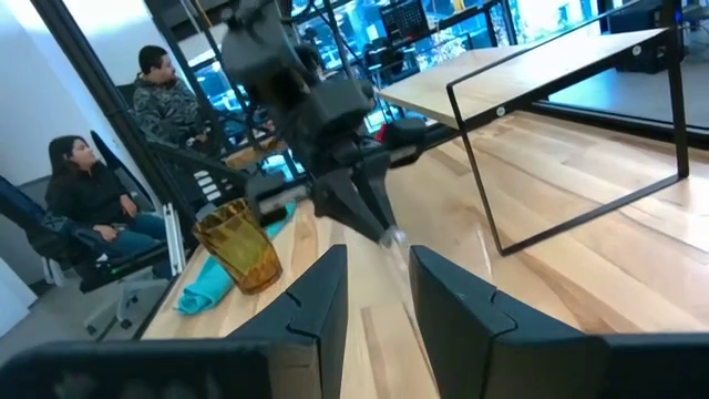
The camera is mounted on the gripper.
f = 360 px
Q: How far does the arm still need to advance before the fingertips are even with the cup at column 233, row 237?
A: It's 31.6 centimeters.
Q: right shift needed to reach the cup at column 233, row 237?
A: no
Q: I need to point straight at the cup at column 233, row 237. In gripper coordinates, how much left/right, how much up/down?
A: Move 16.3 centimeters to the left and 15.2 centimeters down.
